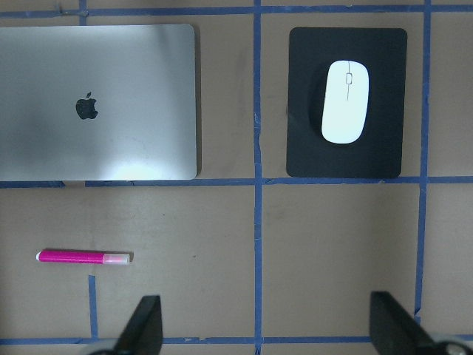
Does the mouse measure less than 9.7 centimeters from side to side?
yep
What is the real-world size of the mouse at its longest, in centimetres? Answer in a sentence.
At full length, the mouse measures close to 11.1 centimeters.
